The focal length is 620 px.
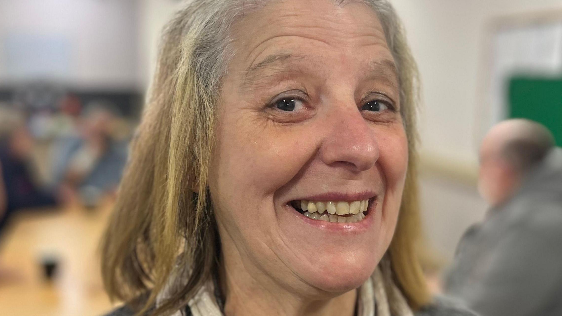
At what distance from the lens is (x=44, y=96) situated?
8.51m

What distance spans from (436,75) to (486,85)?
2.30ft

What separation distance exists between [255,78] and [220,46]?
0.07m

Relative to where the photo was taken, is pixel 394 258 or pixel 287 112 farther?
pixel 394 258

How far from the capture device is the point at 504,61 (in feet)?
14.0

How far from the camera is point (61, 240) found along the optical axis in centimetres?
324

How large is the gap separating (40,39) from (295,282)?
863 cm

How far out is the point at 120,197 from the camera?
3.04 feet

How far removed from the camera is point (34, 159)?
758 centimetres

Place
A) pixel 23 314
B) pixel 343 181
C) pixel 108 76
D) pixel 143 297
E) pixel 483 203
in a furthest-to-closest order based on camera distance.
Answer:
pixel 108 76
pixel 483 203
pixel 23 314
pixel 143 297
pixel 343 181

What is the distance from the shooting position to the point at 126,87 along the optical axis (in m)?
8.84

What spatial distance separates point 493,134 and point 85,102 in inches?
291

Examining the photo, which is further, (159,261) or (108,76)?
(108,76)

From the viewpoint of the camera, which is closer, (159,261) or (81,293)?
(159,261)

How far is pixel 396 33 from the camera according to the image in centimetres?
89

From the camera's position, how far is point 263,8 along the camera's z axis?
800 millimetres

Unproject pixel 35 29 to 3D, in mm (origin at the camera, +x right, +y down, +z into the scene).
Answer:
(-3296, -1720, 8557)

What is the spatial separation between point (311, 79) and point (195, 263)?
0.32 m

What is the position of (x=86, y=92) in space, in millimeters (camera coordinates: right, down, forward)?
(-2654, -887, 8631)

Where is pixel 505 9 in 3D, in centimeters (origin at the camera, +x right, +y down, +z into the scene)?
(155, -102, 431)

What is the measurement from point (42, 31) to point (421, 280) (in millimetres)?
8529

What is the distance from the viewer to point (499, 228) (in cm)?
198

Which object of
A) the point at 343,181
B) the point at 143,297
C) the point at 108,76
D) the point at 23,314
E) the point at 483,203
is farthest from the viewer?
the point at 108,76
